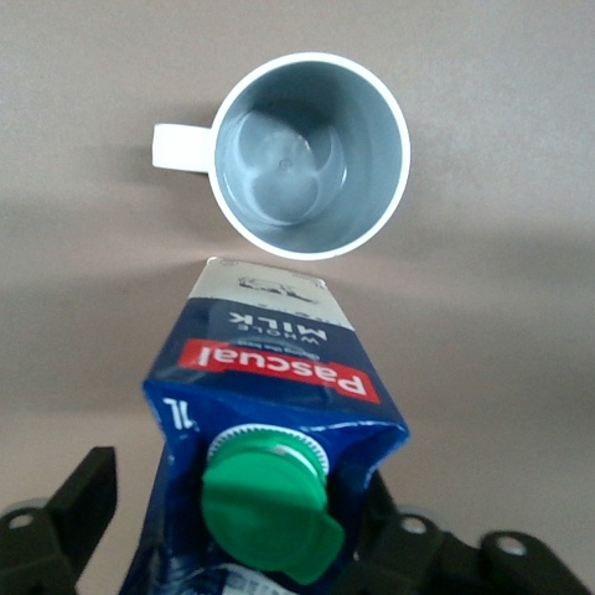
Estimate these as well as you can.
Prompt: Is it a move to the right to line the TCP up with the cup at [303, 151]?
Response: yes

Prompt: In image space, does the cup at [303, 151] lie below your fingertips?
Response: no

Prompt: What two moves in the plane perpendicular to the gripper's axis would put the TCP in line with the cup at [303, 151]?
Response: right: 0.035 meters and up: 0.141 meters

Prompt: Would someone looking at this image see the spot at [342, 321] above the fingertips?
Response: yes

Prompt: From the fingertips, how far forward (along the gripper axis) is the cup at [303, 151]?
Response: about 0.134 meters

